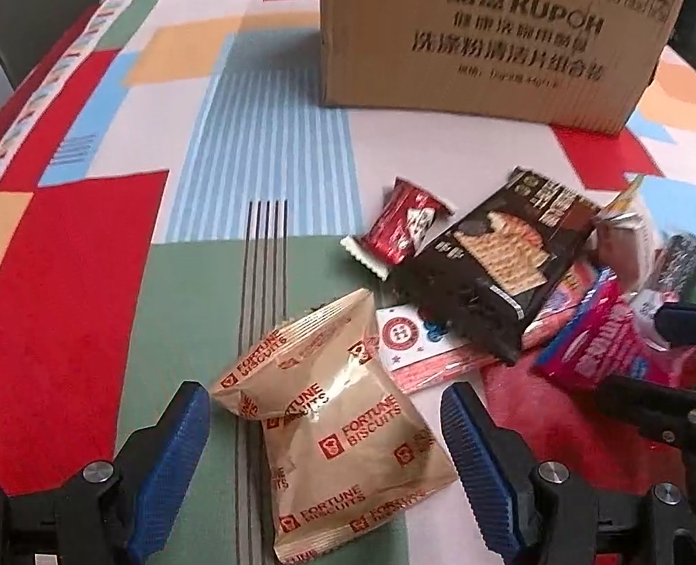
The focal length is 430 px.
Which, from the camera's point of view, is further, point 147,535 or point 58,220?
point 58,220

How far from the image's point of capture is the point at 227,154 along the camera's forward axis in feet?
0.765

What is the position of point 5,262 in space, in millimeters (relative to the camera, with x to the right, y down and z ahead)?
(-195, -12, 183)

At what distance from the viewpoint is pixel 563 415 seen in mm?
156

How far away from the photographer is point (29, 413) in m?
0.142

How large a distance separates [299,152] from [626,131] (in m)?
0.267

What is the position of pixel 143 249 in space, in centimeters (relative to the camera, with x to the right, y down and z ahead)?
(-10.1, -1.6, 19.3)

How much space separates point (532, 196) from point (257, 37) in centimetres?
27.7

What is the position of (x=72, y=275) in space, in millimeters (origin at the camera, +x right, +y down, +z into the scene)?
(-140, -4, 182)

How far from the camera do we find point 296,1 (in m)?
0.381

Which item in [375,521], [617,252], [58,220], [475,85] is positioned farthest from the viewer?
[475,85]

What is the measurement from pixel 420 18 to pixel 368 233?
0.431 ft

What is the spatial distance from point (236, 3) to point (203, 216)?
328 millimetres

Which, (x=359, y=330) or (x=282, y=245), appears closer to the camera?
(x=359, y=330)

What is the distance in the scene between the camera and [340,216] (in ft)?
0.687

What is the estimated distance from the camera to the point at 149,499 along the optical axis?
0.226 ft

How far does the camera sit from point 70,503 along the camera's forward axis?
59 mm

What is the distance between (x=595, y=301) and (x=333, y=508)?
0.135m

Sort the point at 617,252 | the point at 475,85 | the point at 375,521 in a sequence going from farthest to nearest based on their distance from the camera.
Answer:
the point at 475,85 > the point at 617,252 > the point at 375,521

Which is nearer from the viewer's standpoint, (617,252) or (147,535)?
(147,535)

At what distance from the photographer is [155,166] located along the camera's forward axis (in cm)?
22.8

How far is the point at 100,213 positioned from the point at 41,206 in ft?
0.163

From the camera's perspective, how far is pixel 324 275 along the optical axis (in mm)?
190
